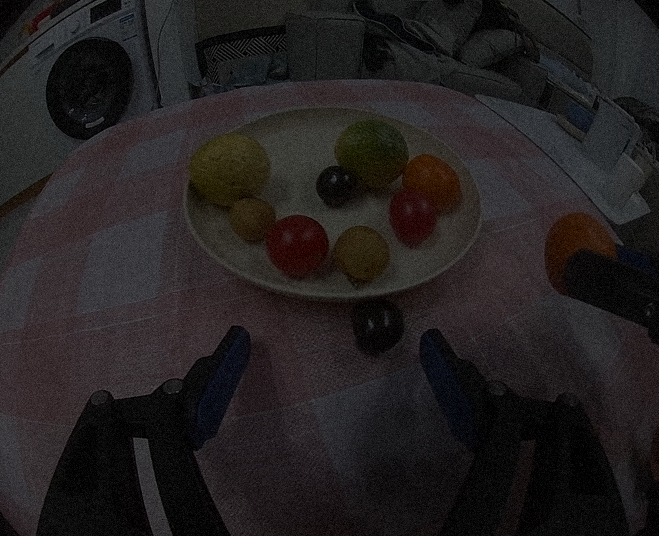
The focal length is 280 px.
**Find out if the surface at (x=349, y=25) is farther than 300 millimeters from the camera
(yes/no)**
yes

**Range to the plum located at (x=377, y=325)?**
The depth is 114 millimeters.

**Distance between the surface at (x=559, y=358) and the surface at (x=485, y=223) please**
112 millimeters or so.

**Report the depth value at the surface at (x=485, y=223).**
Approximately 182 millimeters.

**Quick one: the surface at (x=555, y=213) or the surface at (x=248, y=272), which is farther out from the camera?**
That would be the surface at (x=555, y=213).

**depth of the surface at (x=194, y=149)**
Estimated at 230 millimeters.

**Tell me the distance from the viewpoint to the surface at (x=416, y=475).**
Roughly 92 millimeters.

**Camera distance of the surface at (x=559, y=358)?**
That's 120 millimeters.

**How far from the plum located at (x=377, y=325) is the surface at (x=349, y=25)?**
1018 millimeters

